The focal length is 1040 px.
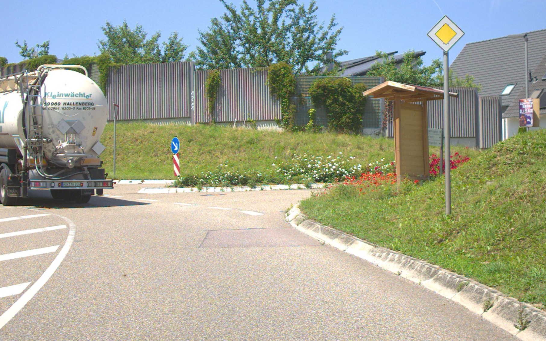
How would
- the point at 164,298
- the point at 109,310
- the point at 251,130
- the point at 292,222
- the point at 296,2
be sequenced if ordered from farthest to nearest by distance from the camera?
1. the point at 296,2
2. the point at 251,130
3. the point at 292,222
4. the point at 164,298
5. the point at 109,310

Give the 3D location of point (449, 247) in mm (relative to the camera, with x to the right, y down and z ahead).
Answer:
(2244, 979, 13197)

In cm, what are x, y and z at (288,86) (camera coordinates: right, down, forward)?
(76, -418, 5208)

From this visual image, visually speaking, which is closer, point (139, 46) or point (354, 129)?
point (354, 129)

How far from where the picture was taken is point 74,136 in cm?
2723

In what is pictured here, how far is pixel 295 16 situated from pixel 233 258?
45.5 metres

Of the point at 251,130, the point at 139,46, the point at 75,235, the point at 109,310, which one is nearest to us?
the point at 109,310

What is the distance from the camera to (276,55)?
2287 inches

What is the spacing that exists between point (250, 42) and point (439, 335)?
48.0 m

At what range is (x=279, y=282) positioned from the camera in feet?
38.4

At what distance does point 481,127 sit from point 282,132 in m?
10.5

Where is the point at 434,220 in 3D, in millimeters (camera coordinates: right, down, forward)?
(2595, 790, 16630)

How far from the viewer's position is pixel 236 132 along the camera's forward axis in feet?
169

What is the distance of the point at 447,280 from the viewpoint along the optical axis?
10.7 m

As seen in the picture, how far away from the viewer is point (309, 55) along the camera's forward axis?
5684 cm

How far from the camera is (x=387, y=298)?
33.9ft

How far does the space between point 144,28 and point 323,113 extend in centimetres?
1582

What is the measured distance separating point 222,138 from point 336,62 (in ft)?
32.8

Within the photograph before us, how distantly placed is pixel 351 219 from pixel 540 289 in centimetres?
864

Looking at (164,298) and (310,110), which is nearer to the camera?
(164,298)

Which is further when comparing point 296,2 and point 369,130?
point 296,2

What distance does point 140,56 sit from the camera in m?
60.9

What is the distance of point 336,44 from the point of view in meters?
57.1
